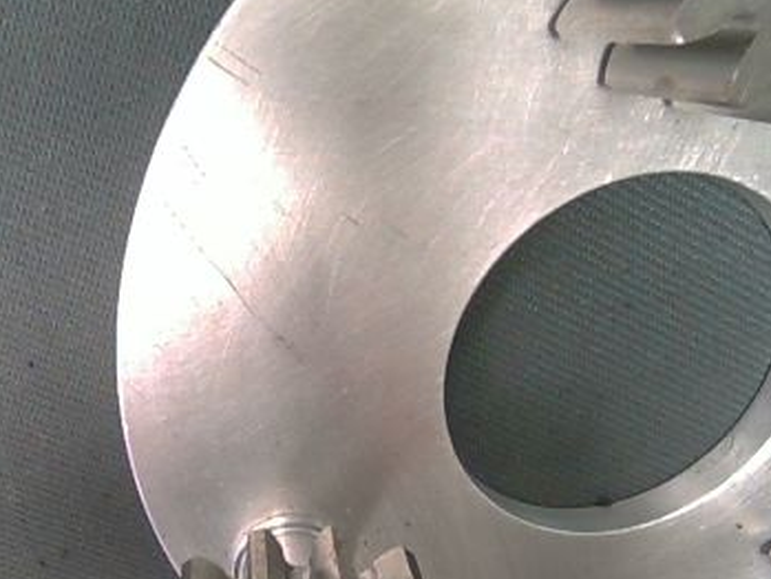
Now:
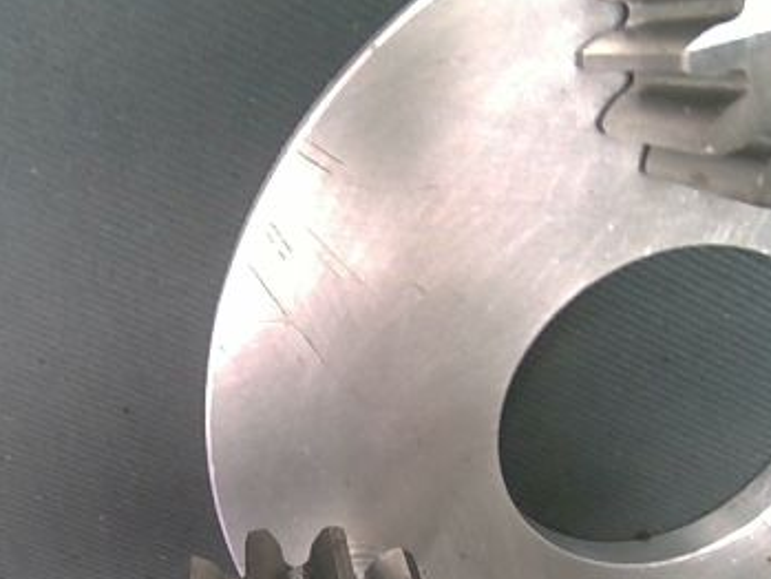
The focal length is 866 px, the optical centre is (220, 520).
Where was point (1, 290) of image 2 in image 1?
out of view
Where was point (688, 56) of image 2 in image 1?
out of view
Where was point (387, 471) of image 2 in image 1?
[322, 430]
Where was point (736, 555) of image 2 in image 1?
[704, 522]
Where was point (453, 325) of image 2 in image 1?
[392, 264]
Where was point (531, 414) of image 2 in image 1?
[481, 366]
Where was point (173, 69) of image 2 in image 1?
out of view
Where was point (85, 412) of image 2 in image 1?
out of view
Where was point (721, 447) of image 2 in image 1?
[688, 403]
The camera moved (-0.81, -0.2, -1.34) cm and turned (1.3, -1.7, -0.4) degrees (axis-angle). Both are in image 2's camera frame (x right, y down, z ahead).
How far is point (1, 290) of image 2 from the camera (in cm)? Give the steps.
Same point in image 1: out of view, so can't triangulate
Depth by eye ~ 12.5 cm
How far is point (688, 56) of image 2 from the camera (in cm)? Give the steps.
Same point in image 1: out of view, so can't triangulate
Depth by eye ~ 8.4 cm
